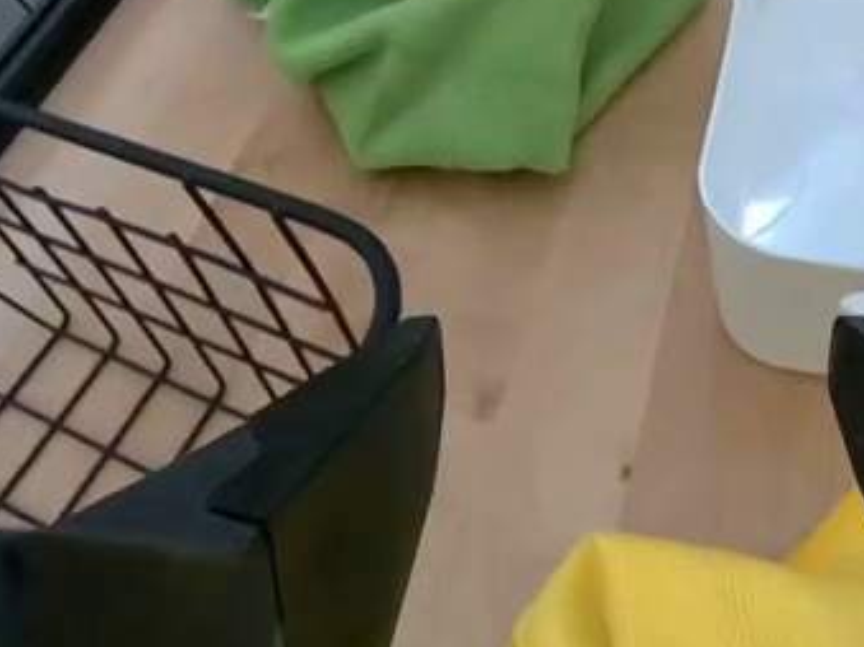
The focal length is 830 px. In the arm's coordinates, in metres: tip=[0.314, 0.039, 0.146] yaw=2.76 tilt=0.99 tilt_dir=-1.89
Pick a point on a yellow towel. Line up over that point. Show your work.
Yellow towel: pixel (651, 607)
Going straight down, the gripper lands at: (649, 594)
Gap right in the picture ≈ 0.000 m
Gap up in the picture ≈ -0.003 m
Picture right, in the arm's axes = (cos(yaw), sin(yaw)) = (cos(2.76), sin(2.76)) = (-0.928, 0.372)
Picture up, in the arm's axes = (-sin(yaw), cos(yaw)) = (-0.372, -0.928)
Move = gap right × picture right + gap up × picture up = 0.000 × (-0.928, 0.372) + (-0.003) × (-0.372, -0.928) = (0.001, 0.003) m
Target = tip + move = (0.314, 0.039) + (0.001, 0.003) = (0.315, 0.042) m
Length of the move = √(0.001² + 0.003²) = 0.003 m
Already lined up (within 0.02 m)? 0.003 < 0.02, so yes
